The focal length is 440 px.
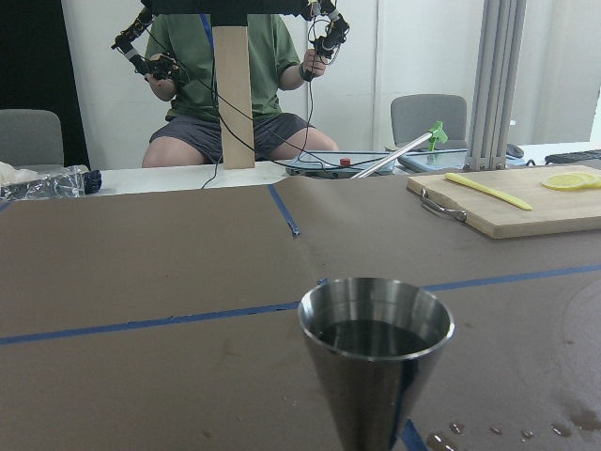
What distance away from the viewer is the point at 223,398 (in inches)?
10.49

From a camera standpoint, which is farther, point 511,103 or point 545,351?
point 511,103

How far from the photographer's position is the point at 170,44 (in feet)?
5.41

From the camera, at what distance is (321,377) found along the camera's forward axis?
0.13 metres

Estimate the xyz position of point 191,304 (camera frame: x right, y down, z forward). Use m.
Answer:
(-0.094, 0.066, 0.372)

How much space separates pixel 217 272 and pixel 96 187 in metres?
0.80

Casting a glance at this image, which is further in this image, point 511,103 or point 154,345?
point 511,103

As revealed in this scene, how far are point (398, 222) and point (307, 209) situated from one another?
127 mm

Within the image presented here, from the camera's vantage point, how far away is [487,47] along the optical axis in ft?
2.33

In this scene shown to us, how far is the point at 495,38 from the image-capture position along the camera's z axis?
0.70 meters

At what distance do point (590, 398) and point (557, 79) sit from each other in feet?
8.94

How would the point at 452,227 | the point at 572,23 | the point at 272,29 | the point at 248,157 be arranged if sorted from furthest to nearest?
1. the point at 572,23
2. the point at 272,29
3. the point at 248,157
4. the point at 452,227

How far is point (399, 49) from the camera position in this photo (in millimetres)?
2635

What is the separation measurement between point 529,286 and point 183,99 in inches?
61.52

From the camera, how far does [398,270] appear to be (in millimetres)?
426

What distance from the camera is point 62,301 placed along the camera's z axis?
0.38 m

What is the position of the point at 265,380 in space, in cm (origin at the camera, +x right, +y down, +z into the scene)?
(-2.3, 9.8, 28.1)

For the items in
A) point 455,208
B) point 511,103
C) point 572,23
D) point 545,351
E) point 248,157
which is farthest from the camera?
point 572,23

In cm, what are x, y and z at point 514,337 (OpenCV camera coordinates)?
(15.5, 8.0, 31.8)

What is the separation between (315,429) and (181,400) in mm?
84

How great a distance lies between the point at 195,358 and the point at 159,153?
4.074ft

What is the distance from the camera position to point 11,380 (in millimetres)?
285

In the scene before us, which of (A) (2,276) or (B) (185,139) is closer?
(A) (2,276)
